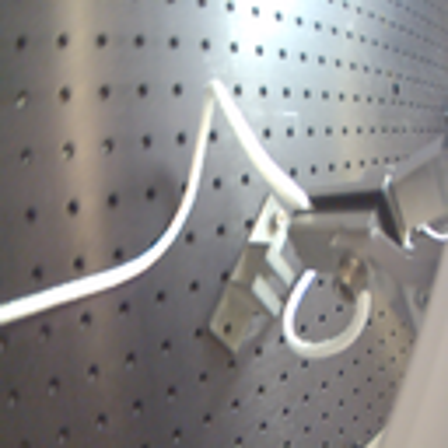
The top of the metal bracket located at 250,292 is 2.8 centimetres above the tabletop.
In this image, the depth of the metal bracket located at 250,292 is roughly 23.6 centimetres.
